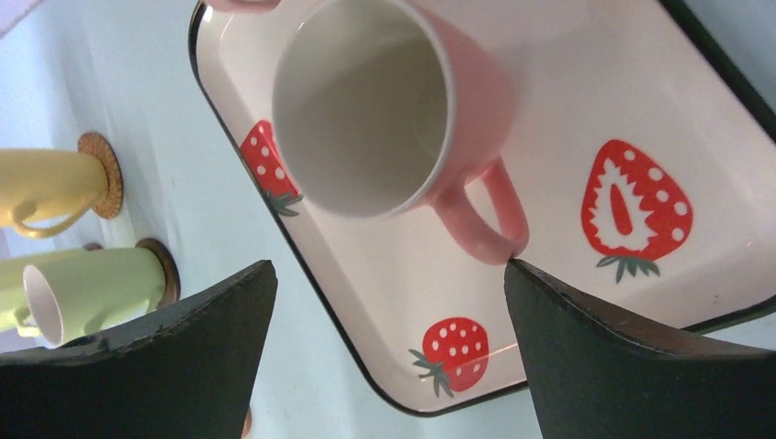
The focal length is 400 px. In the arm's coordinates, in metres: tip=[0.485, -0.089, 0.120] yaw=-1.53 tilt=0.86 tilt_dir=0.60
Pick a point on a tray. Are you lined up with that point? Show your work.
Tray: pixel (640, 153)
Where the gripper would land if lowered vertically: (479, 223)
Gap right in the picture ≈ 0.077 m
Gap up in the picture ≈ 0.042 m
Picture right, in the arm's axes = (cos(yaw), sin(yaw)) = (cos(-1.53), sin(-1.53)) = (0.041, -0.999)
Picture up, in the arm's axes = (-sin(yaw), cos(yaw)) = (0.999, 0.041)
Move = gap right × picture right + gap up × picture up = 0.077 × (0.041, -0.999) + 0.042 × (0.999, 0.041) = (0.045, -0.075) m
Goal = tip + move = (0.485, -0.089) + (0.045, -0.075) = (0.530, -0.164) m
Distance to move = √(0.045² + (-0.075)²) = 0.087 m
Lined up (within 0.02 m)? 0.087 ≥ 0.02, so no
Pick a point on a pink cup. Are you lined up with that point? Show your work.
Pink cup: pixel (400, 116)
Where the gripper would land if lowered vertically: (479, 223)
Gap right in the picture ≈ -0.040 m
Gap up in the picture ≈ 0.062 m
Picture right, in the arm's axes = (cos(yaw), sin(yaw)) = (cos(-1.53), sin(-1.53)) = (0.041, -0.999)
Picture up, in the arm's axes = (-sin(yaw), cos(yaw)) = (0.999, 0.041)
Move = gap right × picture right + gap up × picture up = -0.040 × (0.041, -0.999) + 0.062 × (0.999, 0.041) = (0.060, 0.043) m
Goal = tip + move = (0.485, -0.089) + (0.060, 0.043) = (0.545, -0.046) m
Distance to move = √(0.060² + 0.043²) = 0.074 m
Lined up (within 0.02 m)? 0.074 ≥ 0.02, so no
